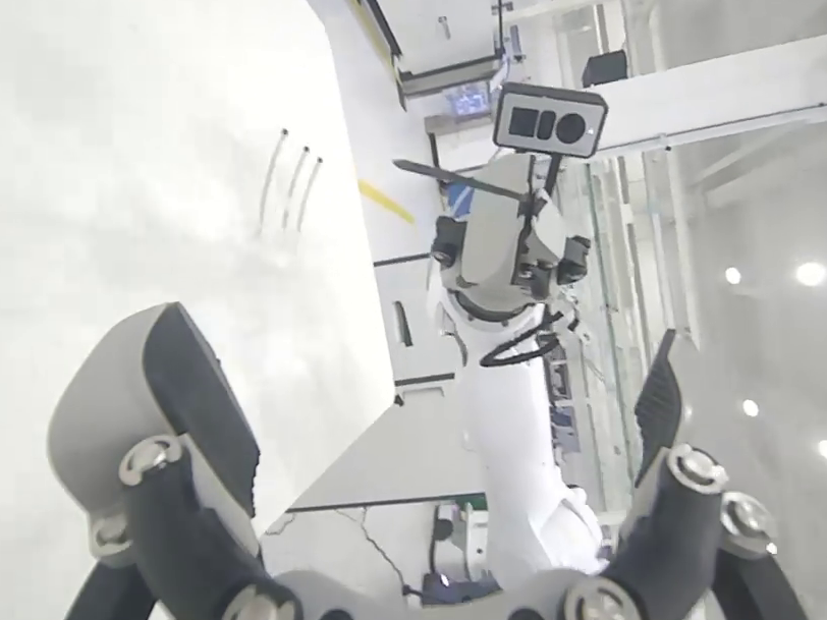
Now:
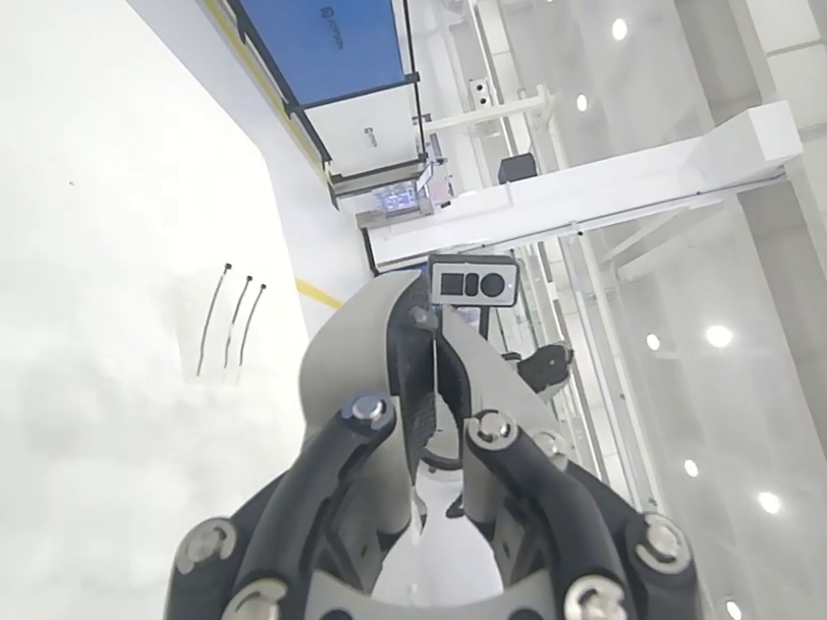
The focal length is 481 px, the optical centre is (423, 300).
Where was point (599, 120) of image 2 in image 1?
[714, 10]
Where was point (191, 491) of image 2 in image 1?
[244, 348]
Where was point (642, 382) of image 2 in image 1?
[712, 317]
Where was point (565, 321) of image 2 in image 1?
[637, 247]
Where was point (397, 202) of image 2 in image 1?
[468, 105]
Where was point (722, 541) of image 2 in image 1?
[773, 476]
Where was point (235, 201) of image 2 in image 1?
[296, 69]
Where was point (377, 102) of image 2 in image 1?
out of view
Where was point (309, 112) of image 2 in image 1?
out of view
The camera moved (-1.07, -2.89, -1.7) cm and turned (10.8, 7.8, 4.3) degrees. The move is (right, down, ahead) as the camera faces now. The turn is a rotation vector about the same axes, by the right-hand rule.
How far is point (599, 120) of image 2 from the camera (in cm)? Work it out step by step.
Same point in image 1: (714, 10)
Lens distortion: too large to triangulate
Depth ≈ 428.9 cm
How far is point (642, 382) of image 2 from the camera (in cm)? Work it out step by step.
Same point in image 1: (712, 317)
Lens distortion: small
Without the rotation = (712, 317) rotated by (-10.8, -7.8, -4.3) degrees = (637, 387)
Shift in x = 637 − 642 = -5 px, too small to triangulate
Depth ≈ 463.1 cm
